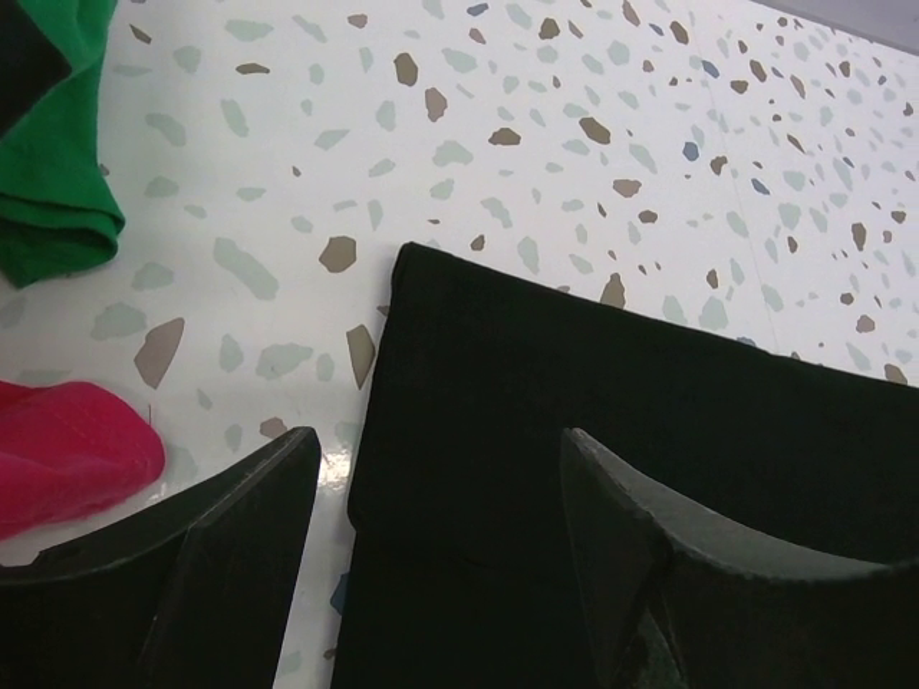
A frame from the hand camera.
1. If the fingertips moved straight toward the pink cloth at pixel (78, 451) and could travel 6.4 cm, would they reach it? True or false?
false
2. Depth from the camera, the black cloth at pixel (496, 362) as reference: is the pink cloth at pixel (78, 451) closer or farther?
closer
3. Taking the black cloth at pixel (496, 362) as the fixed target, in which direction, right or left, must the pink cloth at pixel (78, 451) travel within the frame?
right
